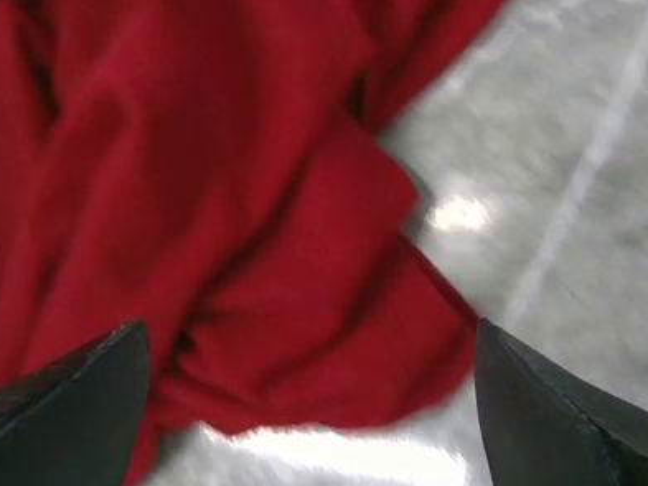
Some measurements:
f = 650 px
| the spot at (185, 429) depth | 0.285 m |
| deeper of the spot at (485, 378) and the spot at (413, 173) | The spot at (413, 173) |
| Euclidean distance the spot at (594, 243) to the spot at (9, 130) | 0.235 m |
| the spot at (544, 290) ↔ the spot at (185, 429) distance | 0.164 m |
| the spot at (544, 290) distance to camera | 0.228 m |
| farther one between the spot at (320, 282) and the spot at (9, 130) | The spot at (9, 130) |
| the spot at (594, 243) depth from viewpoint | 0.223 m |
